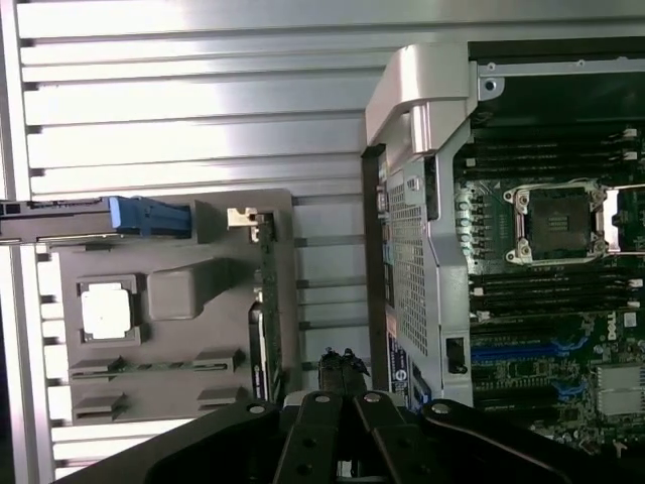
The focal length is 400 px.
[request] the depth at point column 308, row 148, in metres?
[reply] 0.377 m.
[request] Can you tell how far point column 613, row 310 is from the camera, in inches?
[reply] 14.4 in.
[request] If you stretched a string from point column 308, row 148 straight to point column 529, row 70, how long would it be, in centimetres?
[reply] 20.6 cm.
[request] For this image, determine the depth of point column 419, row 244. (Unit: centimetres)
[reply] 24.7 cm.
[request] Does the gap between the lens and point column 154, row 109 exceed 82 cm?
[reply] Nope.
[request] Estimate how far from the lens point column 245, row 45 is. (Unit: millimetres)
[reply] 372 mm.
